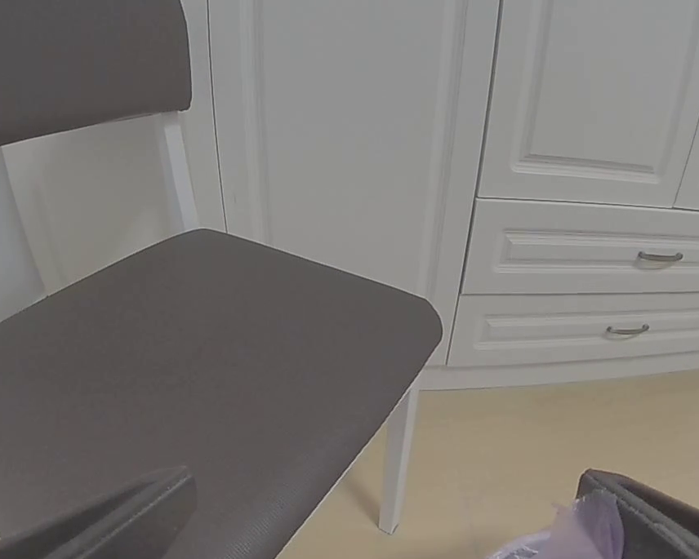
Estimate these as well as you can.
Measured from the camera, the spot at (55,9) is 329 millimetres away.
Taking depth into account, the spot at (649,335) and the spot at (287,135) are 868 millimetres apart.
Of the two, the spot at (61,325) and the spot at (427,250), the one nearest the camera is the spot at (61,325).
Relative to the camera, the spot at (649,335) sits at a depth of 815 millimetres.
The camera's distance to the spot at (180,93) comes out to 482 millimetres.
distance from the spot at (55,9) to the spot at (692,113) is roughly 910 millimetres
